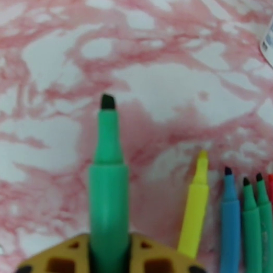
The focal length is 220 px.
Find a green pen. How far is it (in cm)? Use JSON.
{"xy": [108, 182], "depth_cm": 7.3}
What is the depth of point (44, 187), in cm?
15.4
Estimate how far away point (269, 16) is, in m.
0.205
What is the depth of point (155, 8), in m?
0.201
